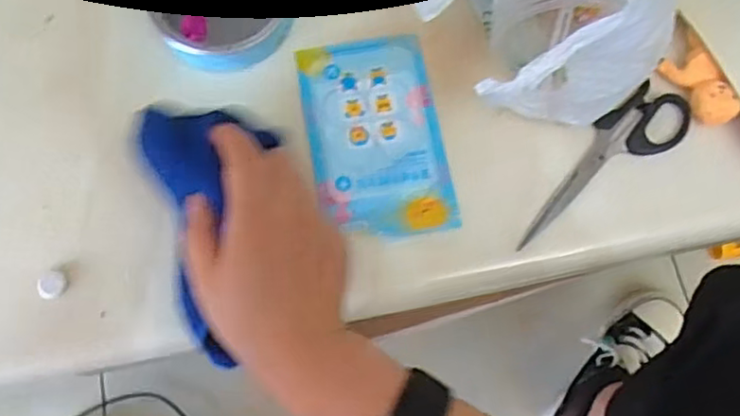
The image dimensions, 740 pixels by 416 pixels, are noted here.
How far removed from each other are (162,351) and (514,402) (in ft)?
1.77

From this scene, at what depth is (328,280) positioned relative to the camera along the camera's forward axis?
0.34m

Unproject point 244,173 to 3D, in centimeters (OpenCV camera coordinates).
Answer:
(-6.8, -1.9, 34.2)

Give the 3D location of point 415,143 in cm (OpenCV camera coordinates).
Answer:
(3.1, -4.4, 42.7)

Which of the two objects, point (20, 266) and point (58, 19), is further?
point (58, 19)

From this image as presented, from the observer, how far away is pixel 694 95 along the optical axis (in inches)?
16.69

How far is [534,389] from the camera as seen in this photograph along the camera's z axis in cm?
80.5

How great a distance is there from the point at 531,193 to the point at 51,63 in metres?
0.34

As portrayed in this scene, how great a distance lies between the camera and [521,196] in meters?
0.42

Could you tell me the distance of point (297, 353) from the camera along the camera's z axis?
0.32 metres

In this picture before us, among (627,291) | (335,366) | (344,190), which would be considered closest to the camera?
(335,366)

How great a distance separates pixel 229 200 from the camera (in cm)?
33.6

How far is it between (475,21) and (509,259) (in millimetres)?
166

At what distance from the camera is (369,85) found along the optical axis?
43.9cm

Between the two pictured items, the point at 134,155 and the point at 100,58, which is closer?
the point at 134,155

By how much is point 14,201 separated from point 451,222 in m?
0.29

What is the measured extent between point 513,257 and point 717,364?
0.640 feet

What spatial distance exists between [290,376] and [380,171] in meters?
0.16

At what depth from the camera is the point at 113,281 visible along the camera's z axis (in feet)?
1.32

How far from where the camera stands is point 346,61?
445 mm

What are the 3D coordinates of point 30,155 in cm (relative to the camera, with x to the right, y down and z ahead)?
(-22.9, -3.5, 42.6)

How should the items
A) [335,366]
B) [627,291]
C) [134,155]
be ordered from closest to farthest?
[335,366], [134,155], [627,291]

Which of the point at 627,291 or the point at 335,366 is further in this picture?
the point at 627,291
